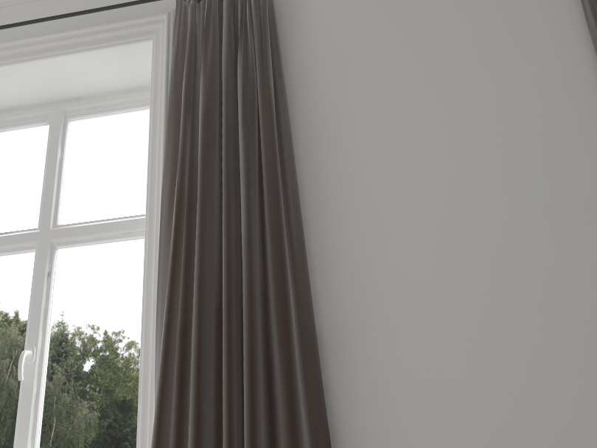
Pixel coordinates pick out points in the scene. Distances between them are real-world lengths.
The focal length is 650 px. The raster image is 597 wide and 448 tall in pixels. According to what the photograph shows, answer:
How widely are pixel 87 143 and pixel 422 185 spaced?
1520mm

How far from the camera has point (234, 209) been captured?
2021mm

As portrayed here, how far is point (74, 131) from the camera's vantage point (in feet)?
9.36

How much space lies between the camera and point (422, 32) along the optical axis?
7.55 feet

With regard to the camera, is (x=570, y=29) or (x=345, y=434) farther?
(x=570, y=29)

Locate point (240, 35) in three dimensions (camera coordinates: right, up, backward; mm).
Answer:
(-205, 671, -2306)

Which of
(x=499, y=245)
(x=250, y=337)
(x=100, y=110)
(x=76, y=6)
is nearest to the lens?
(x=250, y=337)

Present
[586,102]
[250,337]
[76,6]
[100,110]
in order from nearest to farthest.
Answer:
[250,337] < [586,102] < [76,6] < [100,110]

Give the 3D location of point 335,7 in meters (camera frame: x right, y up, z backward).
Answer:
(0.14, 0.80, -2.41)

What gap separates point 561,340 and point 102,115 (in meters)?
2.05

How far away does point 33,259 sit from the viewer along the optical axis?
2.64 m

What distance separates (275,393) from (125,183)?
128 centimetres

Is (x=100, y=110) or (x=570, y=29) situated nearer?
(x=570, y=29)

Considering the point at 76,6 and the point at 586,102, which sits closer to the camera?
the point at 586,102

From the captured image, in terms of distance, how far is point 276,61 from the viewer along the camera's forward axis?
2.29m

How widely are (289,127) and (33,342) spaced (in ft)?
4.17

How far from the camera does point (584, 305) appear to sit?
186 cm

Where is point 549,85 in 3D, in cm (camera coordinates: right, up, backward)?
(82, 45, -214)

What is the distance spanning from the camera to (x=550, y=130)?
208 cm

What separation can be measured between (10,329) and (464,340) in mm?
1734

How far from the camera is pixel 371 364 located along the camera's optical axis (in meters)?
1.90

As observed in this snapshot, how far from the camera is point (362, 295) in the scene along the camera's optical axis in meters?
1.98

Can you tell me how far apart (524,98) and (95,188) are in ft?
5.61
